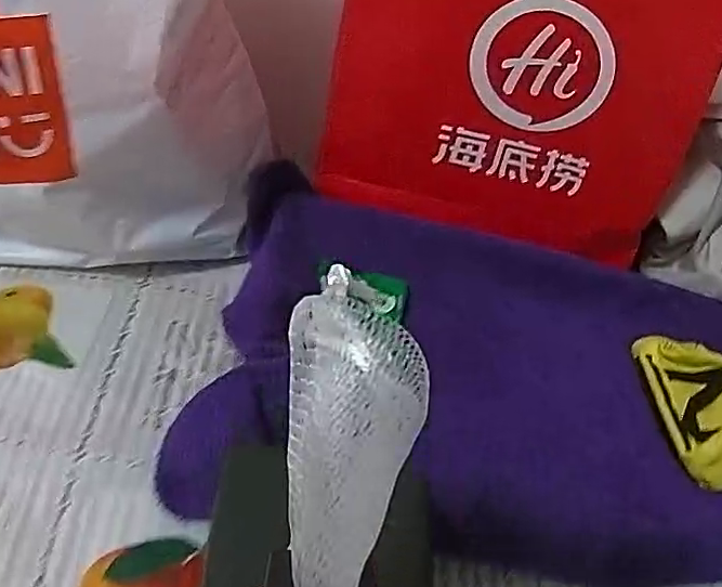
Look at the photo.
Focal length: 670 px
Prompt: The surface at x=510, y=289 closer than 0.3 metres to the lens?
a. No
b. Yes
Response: a

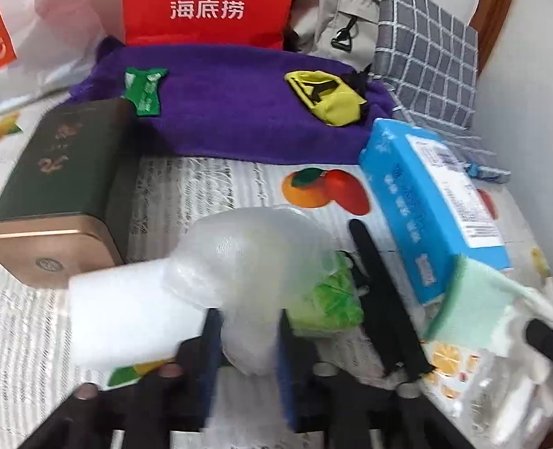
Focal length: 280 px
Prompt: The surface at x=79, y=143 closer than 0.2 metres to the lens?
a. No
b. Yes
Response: b

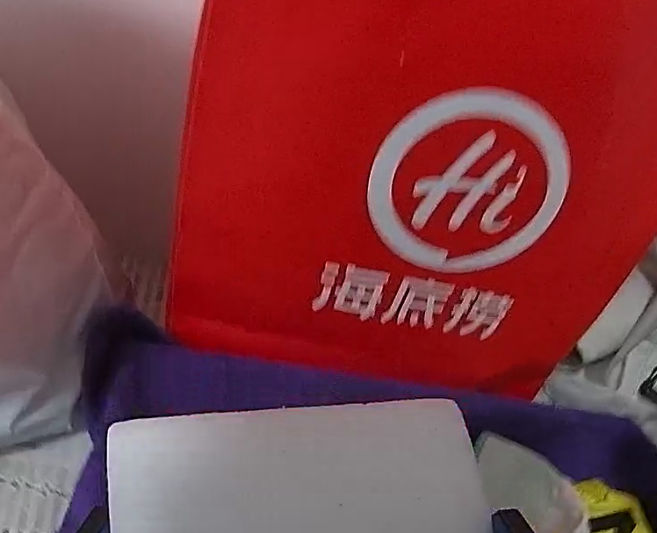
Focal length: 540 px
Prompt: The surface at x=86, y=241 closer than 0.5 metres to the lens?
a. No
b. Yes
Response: b

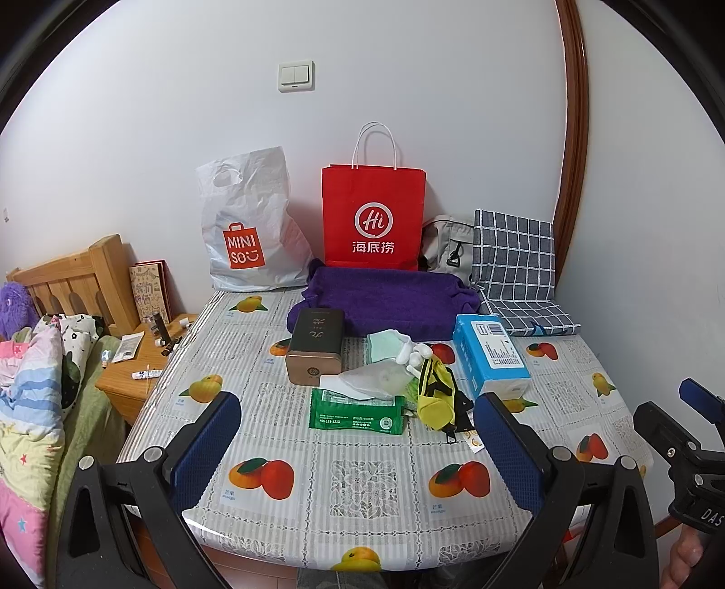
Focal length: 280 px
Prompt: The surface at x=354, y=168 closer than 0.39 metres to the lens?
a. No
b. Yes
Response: a

